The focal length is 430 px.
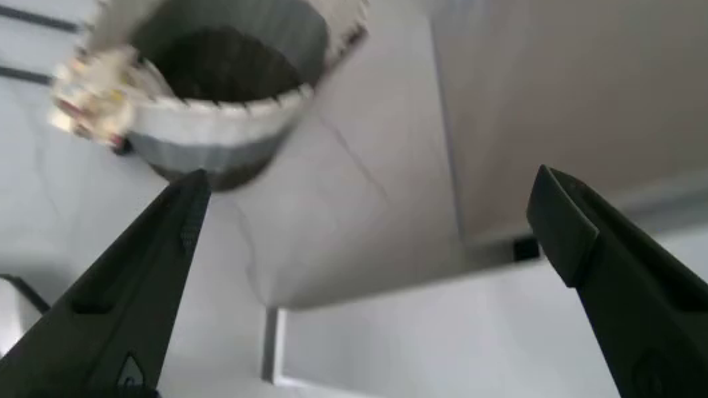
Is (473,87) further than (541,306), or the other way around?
(473,87)

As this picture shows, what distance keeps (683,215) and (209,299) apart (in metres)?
0.966

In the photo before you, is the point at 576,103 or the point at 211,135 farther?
the point at 576,103

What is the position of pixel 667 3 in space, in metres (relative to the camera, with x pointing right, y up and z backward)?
(0.647, 0.405, -0.898)

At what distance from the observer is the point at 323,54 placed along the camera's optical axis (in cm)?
88.4

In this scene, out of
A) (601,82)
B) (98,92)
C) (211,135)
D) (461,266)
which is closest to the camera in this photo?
(98,92)

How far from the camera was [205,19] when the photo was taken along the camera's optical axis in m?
0.890

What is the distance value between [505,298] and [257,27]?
2.708 ft

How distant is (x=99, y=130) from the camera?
0.507m

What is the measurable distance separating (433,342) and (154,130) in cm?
47.9

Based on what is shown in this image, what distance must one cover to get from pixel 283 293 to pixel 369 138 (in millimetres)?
499

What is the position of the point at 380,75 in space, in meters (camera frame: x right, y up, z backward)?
(0.077, 0.377, -1.310)

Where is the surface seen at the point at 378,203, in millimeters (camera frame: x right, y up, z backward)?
(66, -11, -1192)

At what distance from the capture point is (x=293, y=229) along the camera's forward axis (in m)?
1.058

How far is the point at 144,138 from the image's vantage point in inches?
26.24

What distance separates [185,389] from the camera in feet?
2.838

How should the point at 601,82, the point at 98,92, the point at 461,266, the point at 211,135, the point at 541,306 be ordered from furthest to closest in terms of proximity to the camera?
1. the point at 461,266
2. the point at 601,82
3. the point at 211,135
4. the point at 98,92
5. the point at 541,306

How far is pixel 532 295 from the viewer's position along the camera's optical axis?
0.329m

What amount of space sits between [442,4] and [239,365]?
1.315 meters

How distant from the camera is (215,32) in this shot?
3.086ft

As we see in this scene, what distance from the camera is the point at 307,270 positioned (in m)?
1.050

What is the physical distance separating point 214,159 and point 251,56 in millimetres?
362
